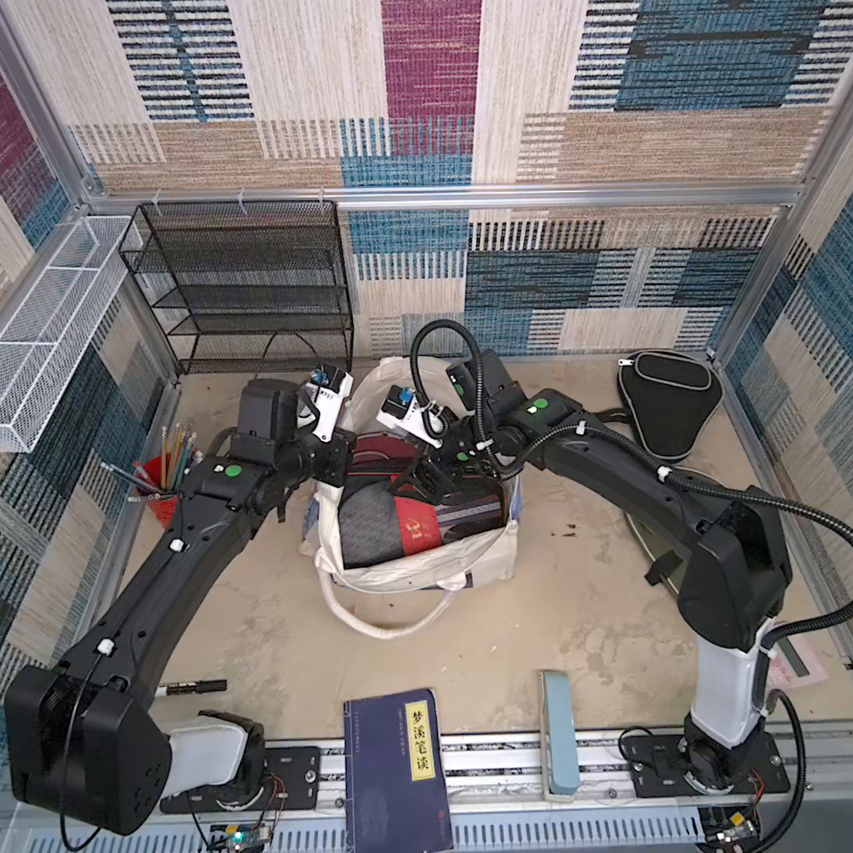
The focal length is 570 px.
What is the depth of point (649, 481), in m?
0.540
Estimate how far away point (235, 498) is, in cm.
54.4
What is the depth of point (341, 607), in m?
0.782
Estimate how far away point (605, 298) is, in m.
1.168
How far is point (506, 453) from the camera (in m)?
0.638
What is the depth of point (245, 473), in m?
0.567
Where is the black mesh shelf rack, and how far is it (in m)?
(220, 283), 1.115 m
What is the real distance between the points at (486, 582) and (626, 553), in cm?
25.3
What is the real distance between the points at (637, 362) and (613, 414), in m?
0.131
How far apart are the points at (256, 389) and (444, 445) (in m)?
0.252
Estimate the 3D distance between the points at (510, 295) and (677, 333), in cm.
38.6
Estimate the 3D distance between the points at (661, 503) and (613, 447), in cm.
7.6
